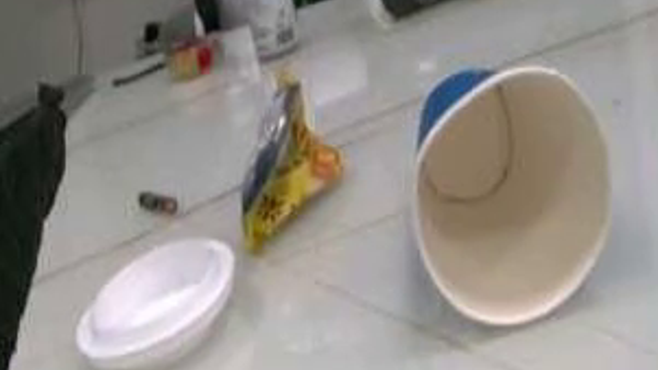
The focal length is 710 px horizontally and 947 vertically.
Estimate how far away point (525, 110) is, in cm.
32.3
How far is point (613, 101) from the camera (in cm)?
47.3
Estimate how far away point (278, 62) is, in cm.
81.2
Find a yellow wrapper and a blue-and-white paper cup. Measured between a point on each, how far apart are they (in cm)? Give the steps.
Yellow wrapper: at (294, 165), depth ≈ 50.4 cm
Blue-and-white paper cup: at (512, 191), depth ≈ 33.8 cm
Offset across the image ≈ 10.4 cm
Depth offset = 50.4 - 33.8 = 16.6 cm
Total distance = √(offset across the image² + depth offset²) = √(10.4² + 16.6²) = 19.6 cm
